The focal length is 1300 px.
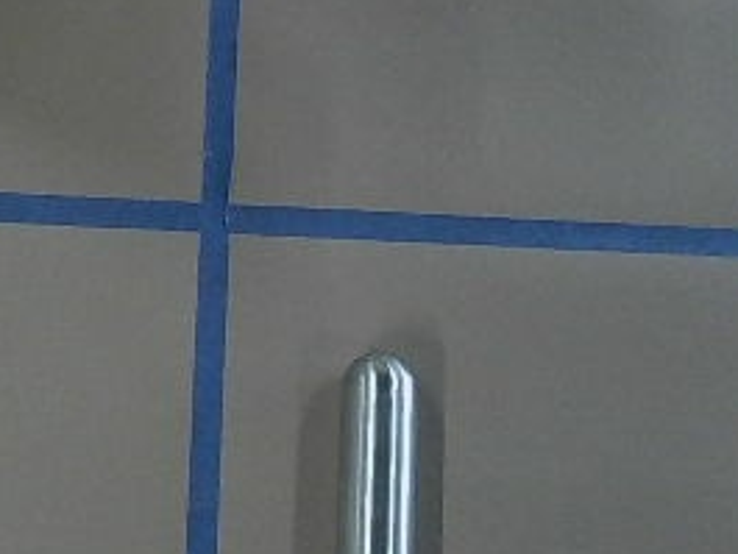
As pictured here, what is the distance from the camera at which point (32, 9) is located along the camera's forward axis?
42.0 cm

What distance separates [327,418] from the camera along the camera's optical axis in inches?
16.53

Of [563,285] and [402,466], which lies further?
[563,285]

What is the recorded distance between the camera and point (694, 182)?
1.465 ft

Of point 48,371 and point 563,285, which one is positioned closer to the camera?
point 48,371

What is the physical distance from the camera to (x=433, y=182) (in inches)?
17.07

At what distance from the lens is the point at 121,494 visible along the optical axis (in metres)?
0.407

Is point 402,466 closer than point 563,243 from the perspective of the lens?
Yes

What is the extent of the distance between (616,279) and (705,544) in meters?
0.092

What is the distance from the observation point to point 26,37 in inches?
16.49

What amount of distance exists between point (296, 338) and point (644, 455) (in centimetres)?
12.2

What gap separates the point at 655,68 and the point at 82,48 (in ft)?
0.633

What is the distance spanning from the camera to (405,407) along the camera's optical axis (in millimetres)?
410

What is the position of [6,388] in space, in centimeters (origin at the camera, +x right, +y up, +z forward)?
(-11.5, -3.5, 40.6)

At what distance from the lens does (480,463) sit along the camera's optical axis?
426 millimetres

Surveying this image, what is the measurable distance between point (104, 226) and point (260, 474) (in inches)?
3.73

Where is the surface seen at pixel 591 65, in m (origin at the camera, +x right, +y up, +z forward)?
(0.075, 0.072, 0.446)

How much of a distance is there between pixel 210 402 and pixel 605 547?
13.8cm

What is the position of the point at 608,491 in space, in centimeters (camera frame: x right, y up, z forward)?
(7.9, -7.1, 43.1)

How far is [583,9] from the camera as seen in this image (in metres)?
0.448

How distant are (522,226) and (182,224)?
0.113m
